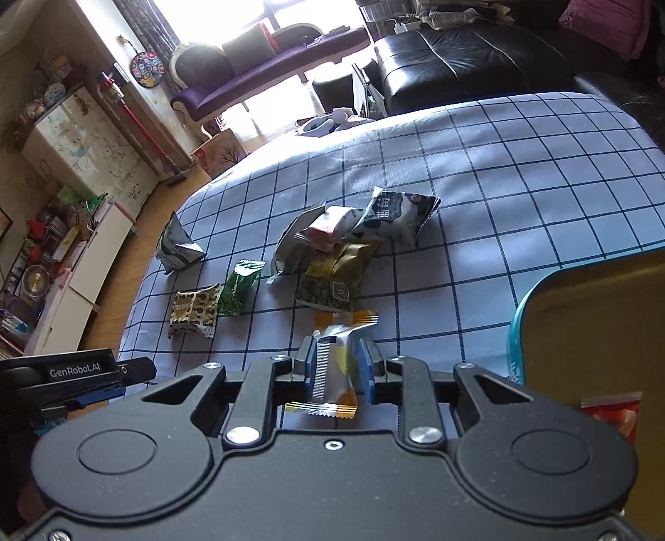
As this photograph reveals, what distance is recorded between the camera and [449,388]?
0.082 m

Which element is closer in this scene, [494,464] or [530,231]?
[494,464]

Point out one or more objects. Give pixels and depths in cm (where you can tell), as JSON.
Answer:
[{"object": "silver-and-orange packet", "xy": [332, 366]}, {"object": "black sofa", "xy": [477, 58], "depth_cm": 86.0}, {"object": "teal-rimmed yellow tray", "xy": [582, 333], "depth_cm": 14.1}, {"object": "red packet", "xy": [611, 416]}]

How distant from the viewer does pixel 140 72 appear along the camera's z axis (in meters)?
1.695

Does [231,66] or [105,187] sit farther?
[231,66]

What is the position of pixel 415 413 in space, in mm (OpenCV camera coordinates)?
(18, 32, 63)

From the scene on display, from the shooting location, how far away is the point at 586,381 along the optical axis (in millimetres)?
126

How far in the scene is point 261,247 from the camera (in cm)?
28.8

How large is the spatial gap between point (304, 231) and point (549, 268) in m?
0.179

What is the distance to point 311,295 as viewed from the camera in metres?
0.223

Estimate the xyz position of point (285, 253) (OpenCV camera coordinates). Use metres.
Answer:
(-0.039, -0.013, 0.238)

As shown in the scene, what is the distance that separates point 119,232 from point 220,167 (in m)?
1.582

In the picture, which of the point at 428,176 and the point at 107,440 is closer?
the point at 107,440

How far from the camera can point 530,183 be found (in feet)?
0.694

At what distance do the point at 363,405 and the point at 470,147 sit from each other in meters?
0.238

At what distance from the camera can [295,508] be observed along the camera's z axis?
0.038m

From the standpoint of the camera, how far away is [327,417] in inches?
7.08

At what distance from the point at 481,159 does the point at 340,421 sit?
0.238m
